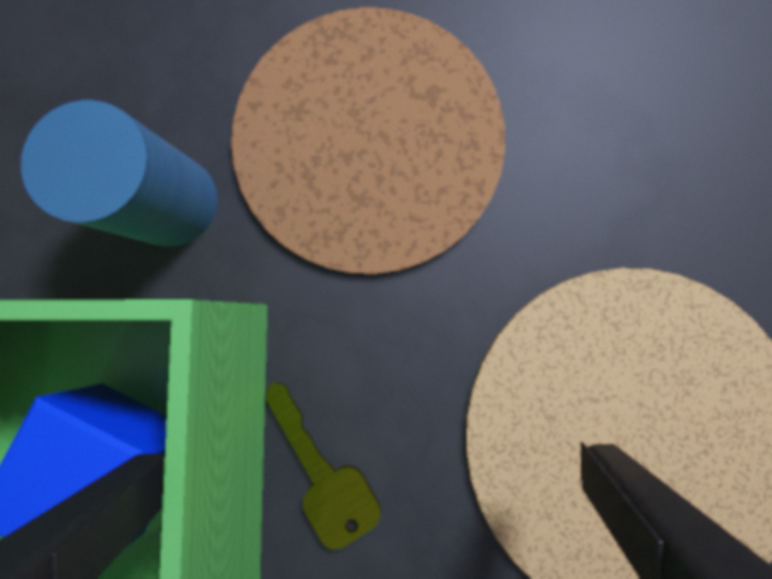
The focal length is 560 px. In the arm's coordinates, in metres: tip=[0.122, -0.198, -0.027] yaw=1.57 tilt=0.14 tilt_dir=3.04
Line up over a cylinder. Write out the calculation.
Cylinder: pixel (115, 175)
Spot straight below the gripper: (386, 424)
Gap right in the image ≈ -0.059 m
Gap up in the image ≈ 0.066 m
Image right, in the arm's axes = (cos(yaw), sin(yaw)) = (cos(1.57), sin(1.57)) = (0.001, 1.000)
Image up, in the arm's axes = (-sin(yaw), cos(yaw)) = (-1.000, 0.001)
Move = gap right × image right + gap up × image up = -0.059 × (0.001, 1.000) + 0.066 × (-1.000, 0.001) = (-0.066, -0.059) m
Target = tip + move = (0.122, -0.198) + (-0.066, -0.059) = (0.056, -0.257) m
Length of the move = √((-0.066)² + (-0.059)²) = 0.089 m
Lined up before moving (within 0.02 m)? 0.089 ≥ 0.02, so no
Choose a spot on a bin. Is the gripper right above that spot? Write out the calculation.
Bin: pixel (137, 369)
Spot straight below the gripper: (386, 424)
Gap right in the image ≈ -0.074 m
Gap up in the image ≈ 0.018 m
Image right, in the arm's axes = (cos(yaw), sin(yaw)) = (cos(1.57), sin(1.57)) = (0.001, 1.000)
Image up, in the arm's axes = (-sin(yaw), cos(yaw)) = (-1.000, 0.001)
Move = gap right × image right + gap up × image up = -0.074 × (0.001, 1.000) + 0.018 × (-1.000, 0.001) = (-0.018, -0.074) m
Target = tip + move = (0.122, -0.198) + (-0.018, -0.074) = (0.104, -0.272) m
Length of the move = √((-0.018)² + (-0.074)²) = 0.076 m
Lined up (within 0.02 m)? 0.076 ≥ 0.02, so no
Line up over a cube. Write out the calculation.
Cube: pixel (67, 453)
Spot straight below the gripper: (386, 424)
Gap right in the image ≈ -0.075 m
Gap up in the image ≈ 0.001 m
Image right, in the arm's axes = (cos(yaw), sin(yaw)) = (cos(1.57), sin(1.57)) = (0.001, 1.000)
Image up, in the arm's axes = (-sin(yaw), cos(yaw)) = (-1.000, 0.001)
Move = gap right × image right + gap up × image up = -0.075 × (0.001, 1.000) + 0.001 × (-1.000, 0.001) = (-0.001, -0.075) m
Target = tip + move = (0.122, -0.198) + (-0.001, -0.075) = (0.121, -0.273) m
Length of the move = √((-0.001)² + (-0.075)²) = 0.075 m
Lined up before moving (within 0.02 m)? 0.075 ≥ 0.02, so no
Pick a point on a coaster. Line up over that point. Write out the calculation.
Coaster: pixel (637, 394)
Spot straight below the gripper: (386, 424)
Gap right in the image ≈ 0.076 m
Gap up in the image ≈ 0.007 m
Image right, in the arm's axes = (cos(yaw), sin(yaw)) = (cos(1.57), sin(1.57)) = (0.001, 1.000)
Image up, in the arm's axes = (-sin(yaw), cos(yaw)) = (-1.000, 0.001)
Move = gap right × image right + gap up × image up = 0.076 × (0.001, 1.000) + 0.007 × (-1.000, 0.001) = (-0.007, 0.076) m
Target = tip + move = (0.122, -0.198) + (-0.007, 0.076) = (0.115, -0.122) m
Length of the move = √((-0.007)² + 0.076²) = 0.076 m
Lined up before moving (within 0.02 m)? 0.076 ≥ 0.02, so no
